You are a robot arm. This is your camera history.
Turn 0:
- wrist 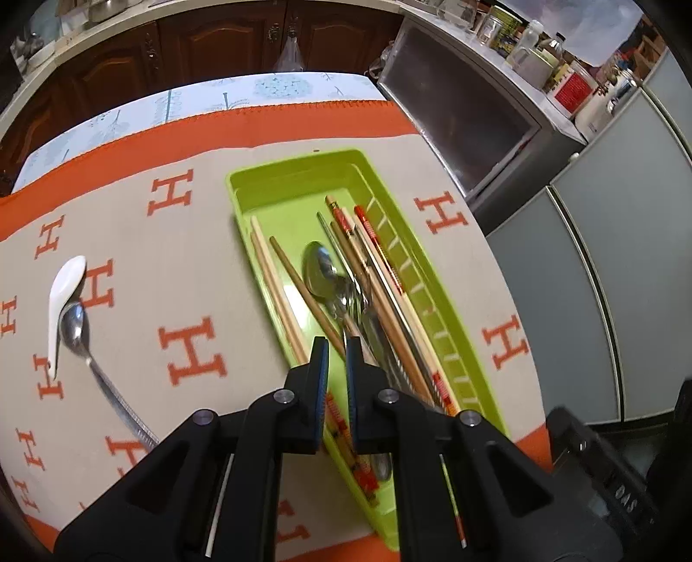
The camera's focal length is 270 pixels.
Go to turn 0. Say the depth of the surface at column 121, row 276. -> It's about 17.2 cm away.
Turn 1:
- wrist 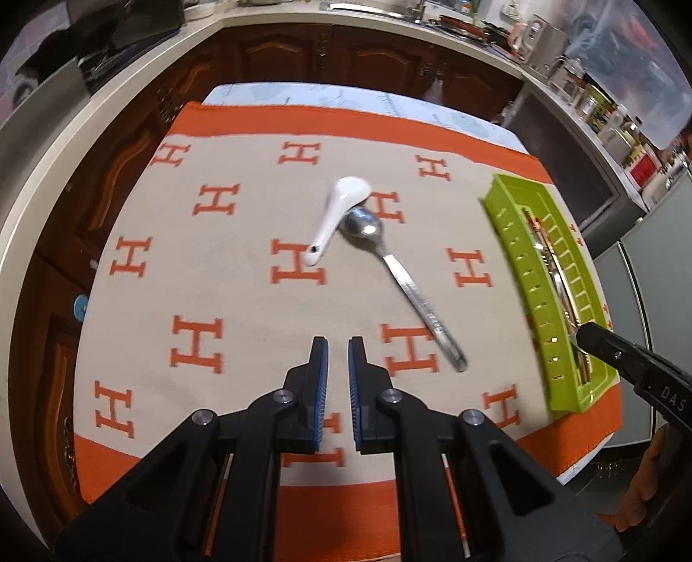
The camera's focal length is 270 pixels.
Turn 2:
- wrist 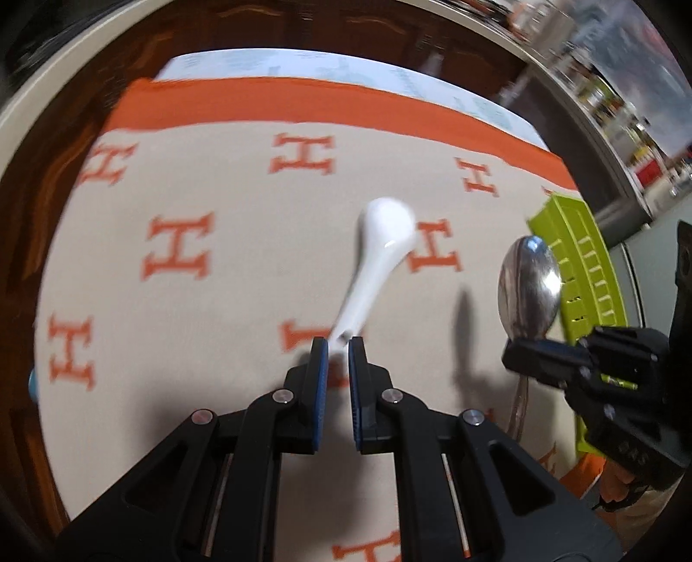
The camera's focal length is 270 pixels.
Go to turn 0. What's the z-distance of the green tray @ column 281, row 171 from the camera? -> I'd say 20.1 cm.
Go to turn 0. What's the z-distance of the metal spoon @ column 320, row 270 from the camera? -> The camera is 20.2 cm from the metal spoon @ column 320, row 270.
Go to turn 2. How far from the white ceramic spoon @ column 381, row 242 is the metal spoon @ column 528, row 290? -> About 9.1 cm.
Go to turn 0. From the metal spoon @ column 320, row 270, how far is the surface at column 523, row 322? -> Close to 57.8 cm.
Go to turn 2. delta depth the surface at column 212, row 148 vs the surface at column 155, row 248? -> The gap is 3.6 cm.
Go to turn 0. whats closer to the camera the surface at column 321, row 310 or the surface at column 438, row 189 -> The surface at column 321, row 310 is closer to the camera.
